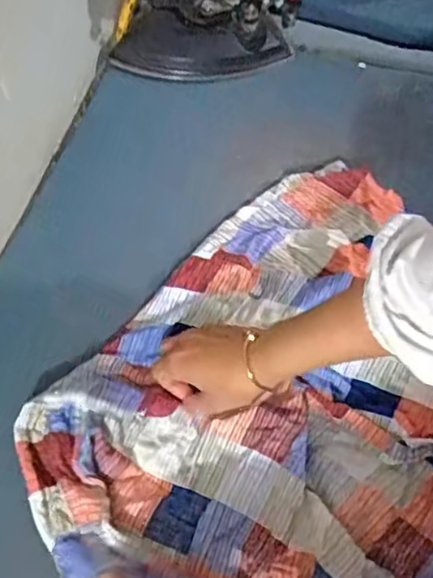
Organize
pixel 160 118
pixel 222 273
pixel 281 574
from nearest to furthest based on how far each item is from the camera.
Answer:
pixel 281 574 < pixel 222 273 < pixel 160 118

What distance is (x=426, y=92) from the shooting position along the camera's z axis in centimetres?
71.5

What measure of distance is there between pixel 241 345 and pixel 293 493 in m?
0.137

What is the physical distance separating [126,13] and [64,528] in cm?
56.3

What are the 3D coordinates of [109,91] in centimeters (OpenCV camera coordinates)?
(-11.9, -21.9, 71.8)

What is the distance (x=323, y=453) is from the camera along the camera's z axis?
0.561 metres

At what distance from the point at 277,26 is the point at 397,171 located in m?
0.219

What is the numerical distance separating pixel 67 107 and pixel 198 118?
0.468 feet

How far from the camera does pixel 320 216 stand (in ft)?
2.125

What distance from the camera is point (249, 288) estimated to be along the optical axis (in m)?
0.626

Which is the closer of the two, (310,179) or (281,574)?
(281,574)

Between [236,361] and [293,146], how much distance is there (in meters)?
0.314

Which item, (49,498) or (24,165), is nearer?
(49,498)

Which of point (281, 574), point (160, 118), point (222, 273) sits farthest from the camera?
point (160, 118)

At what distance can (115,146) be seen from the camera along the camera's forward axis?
702mm

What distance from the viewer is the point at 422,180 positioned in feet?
2.473

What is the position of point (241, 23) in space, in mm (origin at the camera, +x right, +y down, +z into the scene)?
(27, -292, 711)

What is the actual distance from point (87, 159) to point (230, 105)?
0.559 feet

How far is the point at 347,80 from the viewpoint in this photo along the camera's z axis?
2.387ft

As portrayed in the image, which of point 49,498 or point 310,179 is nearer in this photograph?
point 49,498

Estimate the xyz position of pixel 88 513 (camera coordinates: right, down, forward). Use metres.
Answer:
(-0.109, 0.191, 0.537)

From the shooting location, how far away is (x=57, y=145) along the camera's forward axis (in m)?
0.700

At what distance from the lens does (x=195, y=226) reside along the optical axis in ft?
2.276
